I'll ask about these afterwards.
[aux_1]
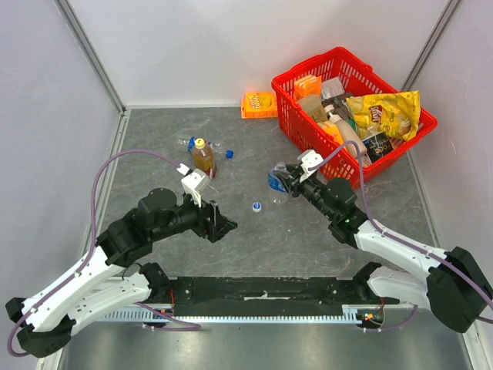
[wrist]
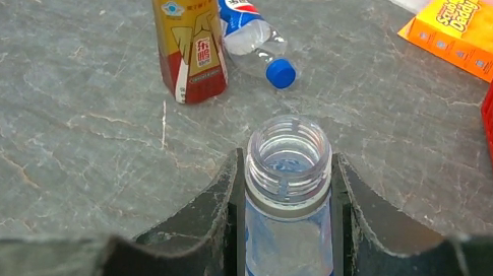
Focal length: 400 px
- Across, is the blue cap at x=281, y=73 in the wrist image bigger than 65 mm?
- no
